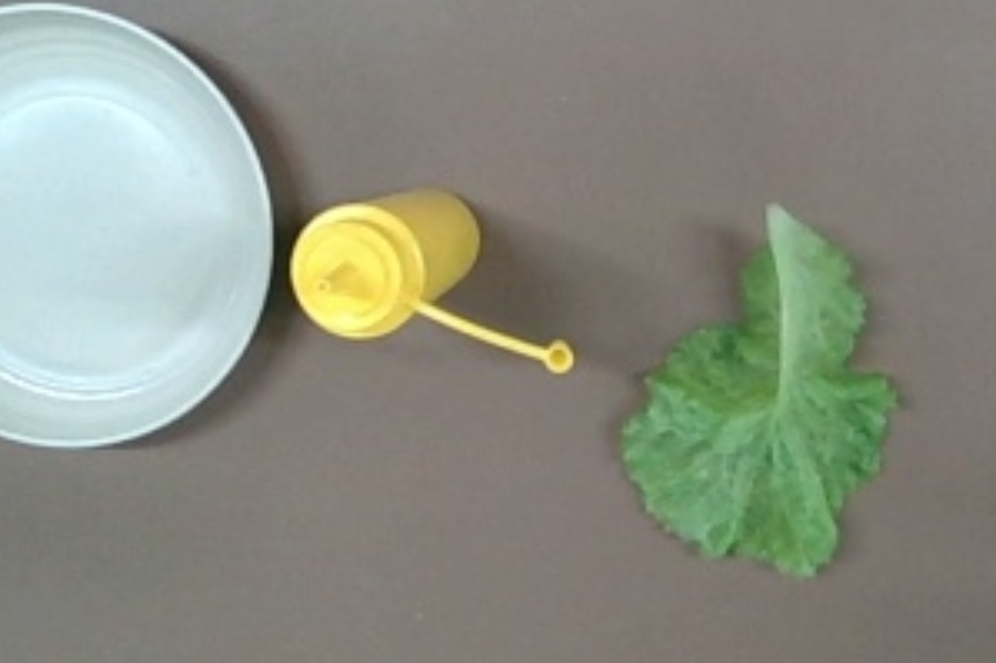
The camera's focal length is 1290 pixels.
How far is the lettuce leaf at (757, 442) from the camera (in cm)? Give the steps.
Actual size ≈ 13.9 cm
Edge pixels: (688, 541), (860, 295)
Apparent size = sqrt((860 - 688)^2 + (541 - 295)^2) = 300 px
Depth = focal length * actual size / apparent size = 1290 * 13.9 / 300 = 59.8 cm
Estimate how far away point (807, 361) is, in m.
0.573
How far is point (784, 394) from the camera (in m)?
0.572
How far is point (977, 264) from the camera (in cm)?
58.8
